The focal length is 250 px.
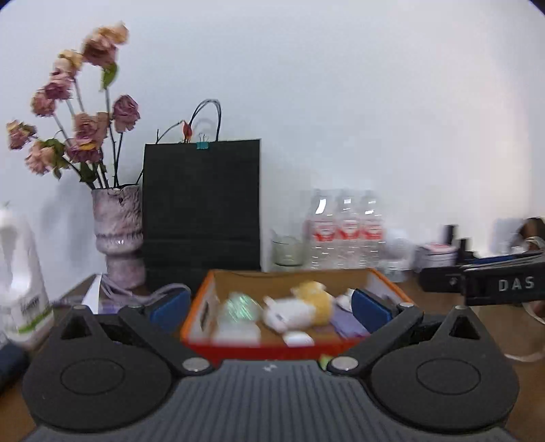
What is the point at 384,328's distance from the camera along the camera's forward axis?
0.244 feet

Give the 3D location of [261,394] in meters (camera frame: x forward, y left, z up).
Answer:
(0.048, 0.002, -0.037)

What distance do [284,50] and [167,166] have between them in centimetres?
40.6

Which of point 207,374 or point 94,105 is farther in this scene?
point 94,105

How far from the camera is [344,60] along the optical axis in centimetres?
53.2

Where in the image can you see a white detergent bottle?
[20, 272]

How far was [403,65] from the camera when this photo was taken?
53.7 centimetres

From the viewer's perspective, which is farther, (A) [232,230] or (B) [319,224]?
(B) [319,224]

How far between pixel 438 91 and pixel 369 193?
0.412 meters

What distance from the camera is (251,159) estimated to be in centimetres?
47.2

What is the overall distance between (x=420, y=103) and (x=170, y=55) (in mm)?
683

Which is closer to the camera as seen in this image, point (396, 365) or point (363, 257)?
point (396, 365)

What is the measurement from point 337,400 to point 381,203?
63.7cm

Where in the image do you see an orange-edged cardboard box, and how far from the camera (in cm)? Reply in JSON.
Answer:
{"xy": [290, 276], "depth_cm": 48.1}

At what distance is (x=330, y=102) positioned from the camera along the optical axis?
55.6 centimetres

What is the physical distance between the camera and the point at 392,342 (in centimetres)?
6.7

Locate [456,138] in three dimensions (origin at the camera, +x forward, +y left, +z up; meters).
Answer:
(0.586, -0.561, 0.274)

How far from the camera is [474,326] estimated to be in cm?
6.5

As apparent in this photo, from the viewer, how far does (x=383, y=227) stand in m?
0.623
